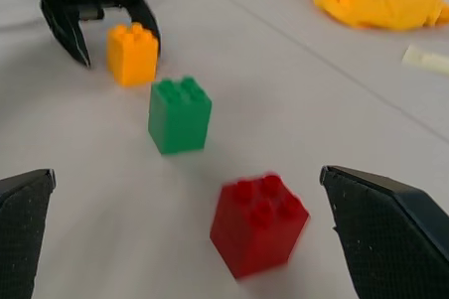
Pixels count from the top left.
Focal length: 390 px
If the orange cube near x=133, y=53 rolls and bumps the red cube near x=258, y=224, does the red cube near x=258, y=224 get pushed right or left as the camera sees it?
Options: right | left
right
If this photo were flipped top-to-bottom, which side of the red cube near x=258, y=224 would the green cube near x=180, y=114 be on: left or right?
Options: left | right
left
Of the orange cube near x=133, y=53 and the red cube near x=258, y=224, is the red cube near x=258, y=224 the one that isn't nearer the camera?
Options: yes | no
no
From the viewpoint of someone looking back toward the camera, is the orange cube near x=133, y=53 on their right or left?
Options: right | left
right
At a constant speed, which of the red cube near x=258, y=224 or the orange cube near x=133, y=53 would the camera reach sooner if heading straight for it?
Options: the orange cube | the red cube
the red cube
